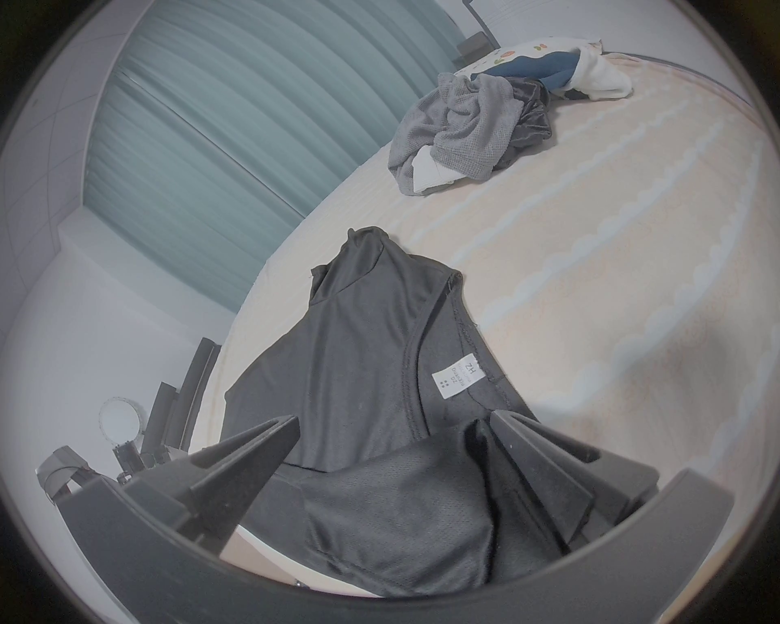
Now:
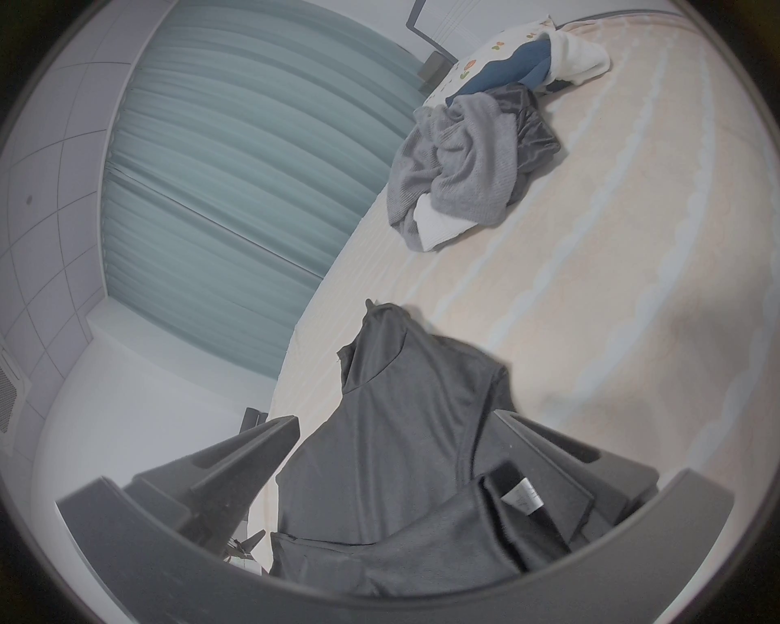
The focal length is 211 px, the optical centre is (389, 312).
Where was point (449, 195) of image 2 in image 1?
[447, 146]
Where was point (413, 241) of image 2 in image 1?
[405, 185]
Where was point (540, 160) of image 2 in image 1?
[531, 140]
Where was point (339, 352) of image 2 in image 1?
[313, 270]
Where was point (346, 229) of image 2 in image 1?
[340, 174]
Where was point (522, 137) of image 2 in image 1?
[523, 121]
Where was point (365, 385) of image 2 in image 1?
[333, 296]
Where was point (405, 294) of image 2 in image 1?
[387, 225]
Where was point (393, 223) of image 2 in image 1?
[391, 167]
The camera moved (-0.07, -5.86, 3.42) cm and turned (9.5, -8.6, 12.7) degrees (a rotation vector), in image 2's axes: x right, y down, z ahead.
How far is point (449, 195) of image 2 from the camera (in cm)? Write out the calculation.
Same point in image 1: (447, 146)
Lens distortion: too large to triangulate
Depth by eye ≈ 20.6 cm
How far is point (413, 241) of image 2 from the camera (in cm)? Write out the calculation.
Same point in image 1: (405, 185)
Lens distortion: too large to triangulate
Depth by eye ≈ 32.4 cm
